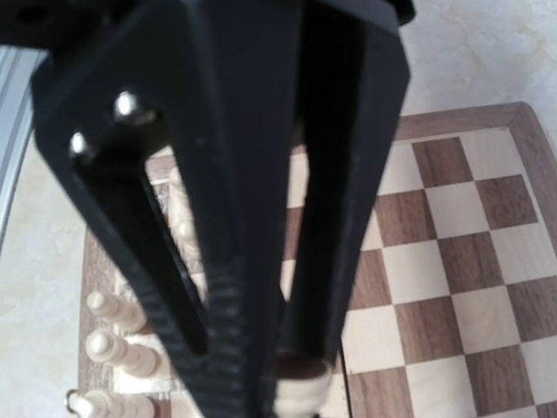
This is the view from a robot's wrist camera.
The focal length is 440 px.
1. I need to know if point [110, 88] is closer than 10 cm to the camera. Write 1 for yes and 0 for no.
1
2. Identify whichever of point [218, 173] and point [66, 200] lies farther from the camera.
point [66, 200]
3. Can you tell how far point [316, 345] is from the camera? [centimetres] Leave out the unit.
9.1
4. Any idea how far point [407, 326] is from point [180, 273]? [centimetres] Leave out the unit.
15.2
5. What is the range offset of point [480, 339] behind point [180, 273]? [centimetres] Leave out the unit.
10.9
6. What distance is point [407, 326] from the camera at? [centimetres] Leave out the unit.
21.0
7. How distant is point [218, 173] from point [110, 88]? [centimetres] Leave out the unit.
2.6
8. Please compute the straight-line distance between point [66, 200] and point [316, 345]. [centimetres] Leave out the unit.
26.9
